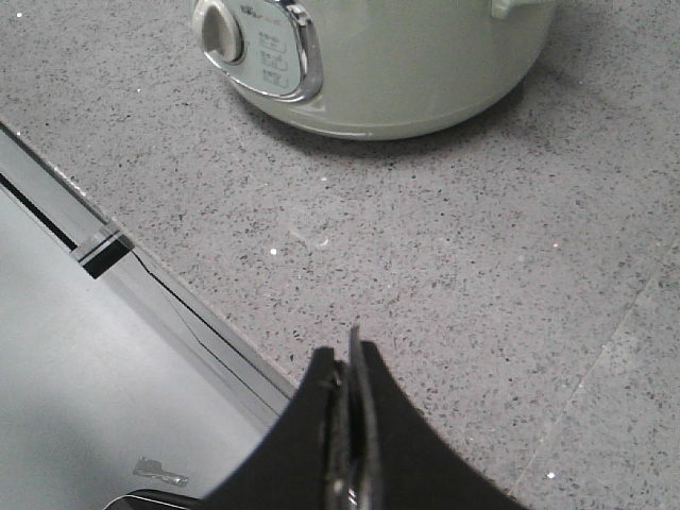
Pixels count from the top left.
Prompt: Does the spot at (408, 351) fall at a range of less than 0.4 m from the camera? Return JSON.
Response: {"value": true}

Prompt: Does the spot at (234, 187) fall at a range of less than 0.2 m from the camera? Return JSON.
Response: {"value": false}

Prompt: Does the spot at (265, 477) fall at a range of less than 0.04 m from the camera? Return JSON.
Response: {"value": false}

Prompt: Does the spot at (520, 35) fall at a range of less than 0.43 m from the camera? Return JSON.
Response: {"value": true}

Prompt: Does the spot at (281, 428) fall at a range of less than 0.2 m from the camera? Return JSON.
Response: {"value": true}

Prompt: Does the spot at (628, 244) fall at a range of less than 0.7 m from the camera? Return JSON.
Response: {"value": true}

